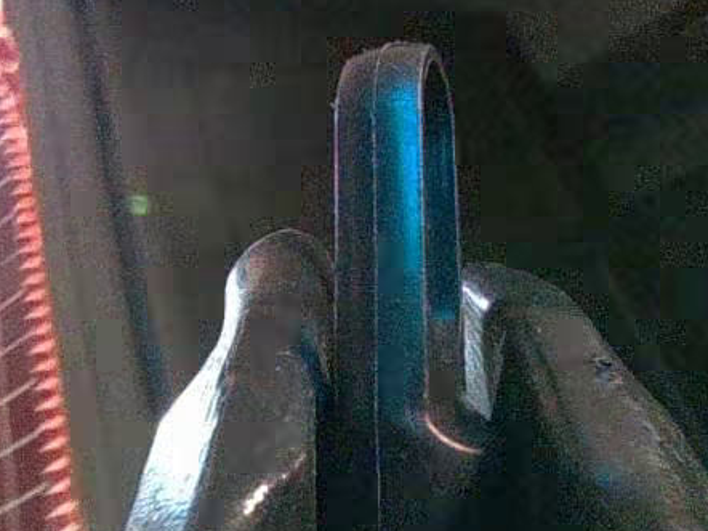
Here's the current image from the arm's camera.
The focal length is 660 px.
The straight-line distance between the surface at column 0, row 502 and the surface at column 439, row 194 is 0.671 metres.
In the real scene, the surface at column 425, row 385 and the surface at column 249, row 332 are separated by 0.019 metres, point to point.
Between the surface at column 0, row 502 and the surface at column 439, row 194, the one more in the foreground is the surface at column 439, row 194.
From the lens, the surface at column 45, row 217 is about 0.696 metres away.
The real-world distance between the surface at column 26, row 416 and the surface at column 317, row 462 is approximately 0.642 metres.
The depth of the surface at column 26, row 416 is 0.621 metres.
